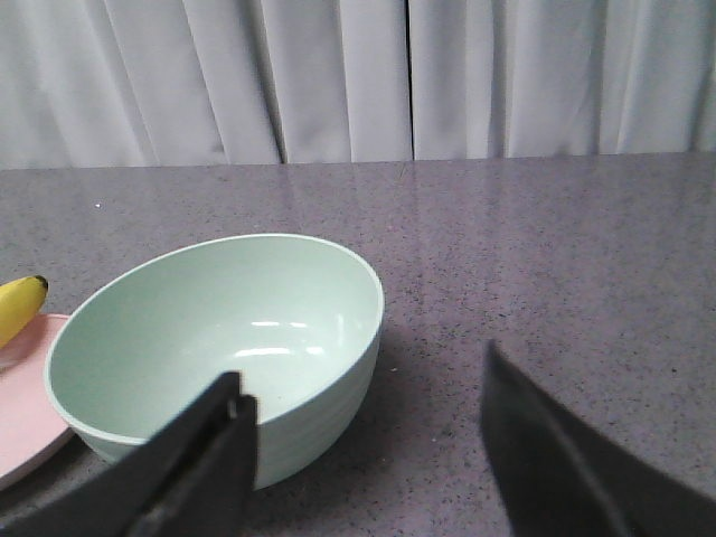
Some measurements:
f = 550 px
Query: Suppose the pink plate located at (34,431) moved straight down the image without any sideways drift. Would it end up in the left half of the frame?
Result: yes
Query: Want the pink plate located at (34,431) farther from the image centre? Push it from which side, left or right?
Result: right
